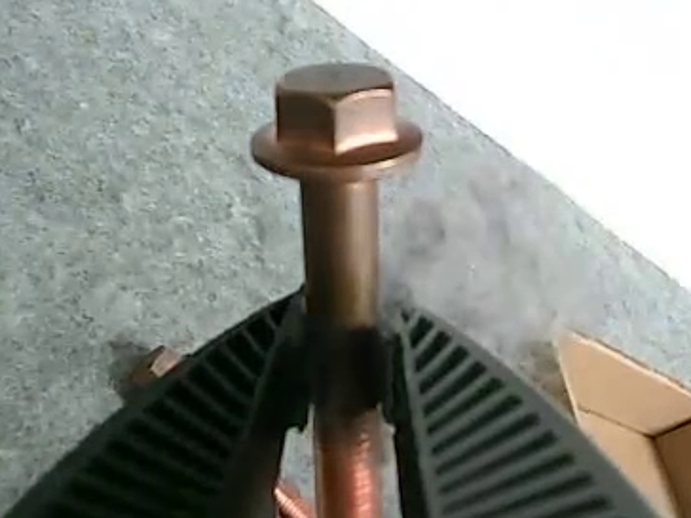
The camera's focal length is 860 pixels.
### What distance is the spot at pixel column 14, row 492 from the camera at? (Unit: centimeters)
20.6 cm

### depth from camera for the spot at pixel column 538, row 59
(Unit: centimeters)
49.8 cm

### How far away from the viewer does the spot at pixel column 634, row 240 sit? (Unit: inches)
24.4 in

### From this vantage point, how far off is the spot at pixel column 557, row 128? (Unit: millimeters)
538 mm

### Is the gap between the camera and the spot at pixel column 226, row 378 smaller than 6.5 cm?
no

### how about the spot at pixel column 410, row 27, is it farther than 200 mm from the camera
yes

